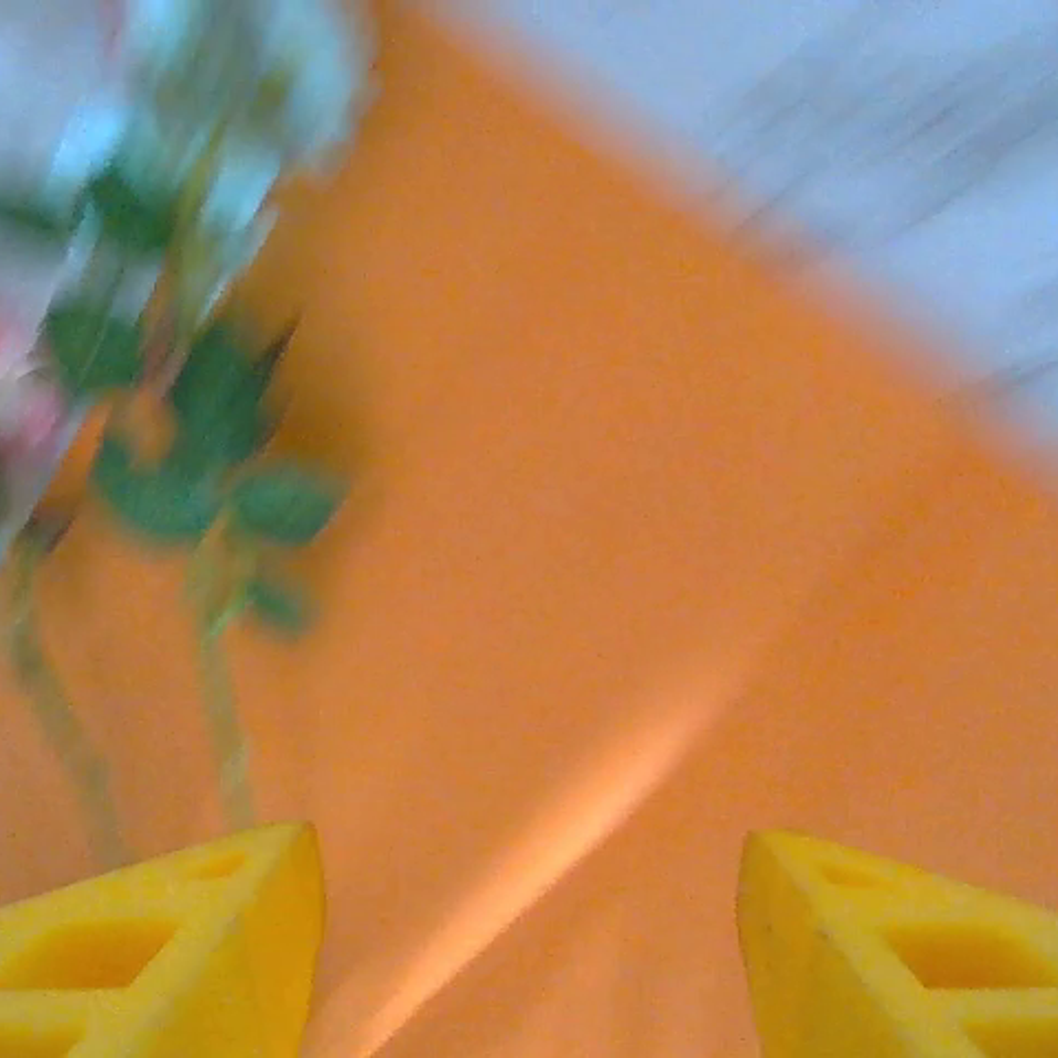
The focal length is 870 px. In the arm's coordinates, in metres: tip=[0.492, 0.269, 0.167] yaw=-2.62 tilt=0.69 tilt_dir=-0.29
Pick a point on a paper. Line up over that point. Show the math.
Paper: at (704, 508)
Spot straight below the gripper: (822, 701)
Gap right in the image ≈ -0.030 m
Gap up in the image ≈ 0.051 m
Image right, in the arm's axes = (cos(yaw), sin(yaw)) = (cos(-2.62), sin(-2.62)) = (-0.867, -0.498)
Image up, in the arm's axes = (-sin(yaw), cos(yaw)) = (0.498, -0.867)
Move = gap right * image right + gap up * image up = -0.030 * (-0.867, -0.498) + 0.051 * (0.498, -0.867) = (0.051, -0.029) m
Goal = tip + move = (0.492, 0.269) + (0.051, -0.029) = (0.543, 0.240) m
Distance to move = sqrt(0.051^2 + (-0.029)^2) = 0.059 m
Already lined up (within 0.02 m)? 0.059 >= 0.02, so no
